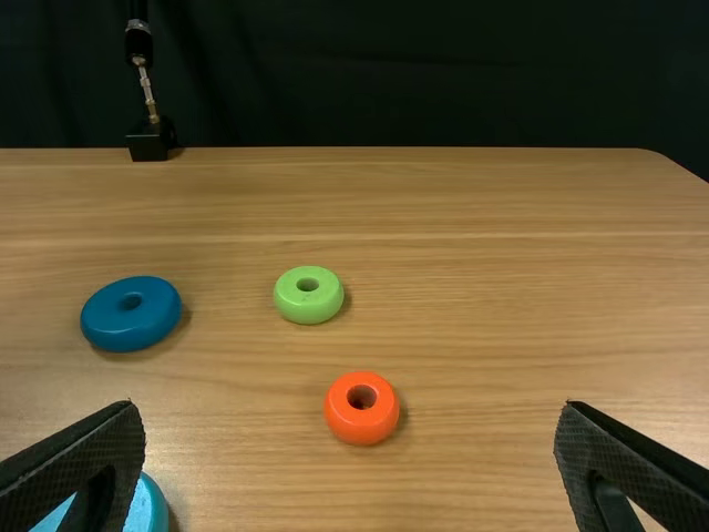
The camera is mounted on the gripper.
Between the surface at column 290, row 425 and the surface at column 112, row 321, which is at greater depth? Tell me briefly. Probably the surface at column 112, row 321.
Check which of the surface at column 135, row 266 and the surface at column 92, row 442 is farther from the camera. Tell me briefly. Probably the surface at column 135, row 266.
Find the depth of the surface at column 406, row 334. Give it in centimetres. Tell me briefly. Roughly 31.4 centimetres.
When you look at this picture and think about how far things are from the camera, which would you say is nearer, the surface at column 173, row 237 or the surface at column 418, row 338? Tell me briefly. Should be the surface at column 418, row 338.
Using depth, how far is the surface at column 418, row 338 from the surface at column 135, row 266 in centimetres? Tell me briefly. approx 25.1 centimetres
Give the 3D distance separating the surface at column 290, row 425 and the surface at column 173, row 237. Give it in centimetres. Answer in a sentence. I get 24.2 centimetres.
